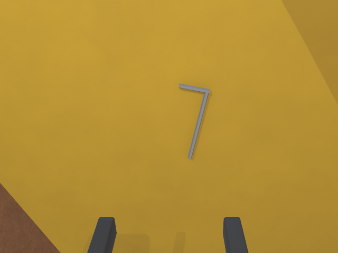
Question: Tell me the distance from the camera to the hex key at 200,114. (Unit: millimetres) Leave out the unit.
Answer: 285

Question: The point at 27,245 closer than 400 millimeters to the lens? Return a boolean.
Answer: false

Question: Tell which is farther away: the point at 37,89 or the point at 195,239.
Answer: point at 195,239

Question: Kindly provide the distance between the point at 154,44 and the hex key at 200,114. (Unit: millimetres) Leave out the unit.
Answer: 77

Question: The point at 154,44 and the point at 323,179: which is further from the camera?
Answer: point at 323,179

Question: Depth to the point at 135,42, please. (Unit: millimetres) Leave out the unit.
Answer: 259

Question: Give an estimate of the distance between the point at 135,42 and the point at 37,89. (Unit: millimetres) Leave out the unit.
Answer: 104

